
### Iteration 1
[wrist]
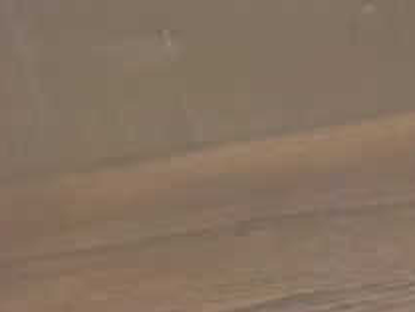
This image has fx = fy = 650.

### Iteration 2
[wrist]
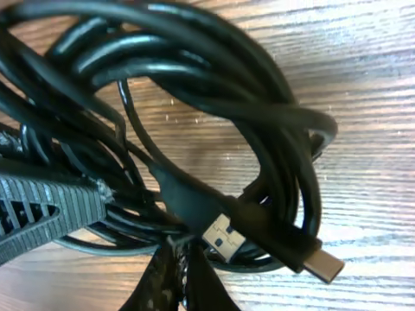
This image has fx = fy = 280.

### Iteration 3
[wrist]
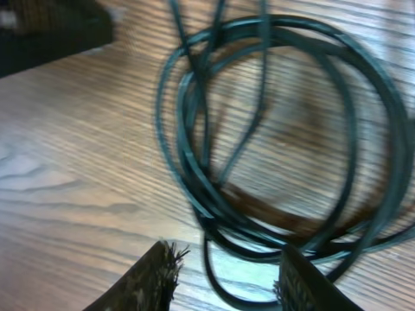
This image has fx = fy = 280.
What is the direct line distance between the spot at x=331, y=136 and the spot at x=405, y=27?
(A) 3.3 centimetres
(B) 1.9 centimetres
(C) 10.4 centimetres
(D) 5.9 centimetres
(D) 5.9 centimetres
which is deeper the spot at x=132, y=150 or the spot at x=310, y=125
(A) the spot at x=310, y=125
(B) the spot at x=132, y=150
(B) the spot at x=132, y=150
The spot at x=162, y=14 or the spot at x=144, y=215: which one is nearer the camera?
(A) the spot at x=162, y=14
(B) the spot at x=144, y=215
(A) the spot at x=162, y=14
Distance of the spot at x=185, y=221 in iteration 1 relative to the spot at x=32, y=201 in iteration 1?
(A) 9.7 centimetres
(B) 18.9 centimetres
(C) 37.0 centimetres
(B) 18.9 centimetres
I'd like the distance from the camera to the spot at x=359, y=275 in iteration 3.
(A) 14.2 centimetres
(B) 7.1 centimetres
(A) 14.2 centimetres
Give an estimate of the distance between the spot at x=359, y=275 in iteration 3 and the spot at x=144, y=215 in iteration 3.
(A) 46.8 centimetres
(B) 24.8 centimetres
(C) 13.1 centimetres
(C) 13.1 centimetres
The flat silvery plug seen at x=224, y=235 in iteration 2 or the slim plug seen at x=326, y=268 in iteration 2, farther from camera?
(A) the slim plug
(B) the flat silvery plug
(B) the flat silvery plug
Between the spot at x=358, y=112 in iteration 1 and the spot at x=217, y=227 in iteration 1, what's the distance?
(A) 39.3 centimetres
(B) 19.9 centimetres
(B) 19.9 centimetres
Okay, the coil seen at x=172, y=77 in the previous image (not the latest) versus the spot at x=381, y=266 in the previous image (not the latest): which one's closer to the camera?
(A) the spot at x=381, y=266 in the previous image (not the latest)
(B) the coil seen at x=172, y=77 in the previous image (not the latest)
(B) the coil seen at x=172, y=77 in the previous image (not the latest)
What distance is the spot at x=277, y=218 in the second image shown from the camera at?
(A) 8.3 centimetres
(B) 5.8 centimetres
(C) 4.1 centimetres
(A) 8.3 centimetres
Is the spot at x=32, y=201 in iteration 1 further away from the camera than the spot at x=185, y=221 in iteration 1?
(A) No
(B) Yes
(B) Yes
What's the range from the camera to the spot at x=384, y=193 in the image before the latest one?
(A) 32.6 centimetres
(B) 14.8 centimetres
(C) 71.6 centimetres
(B) 14.8 centimetres
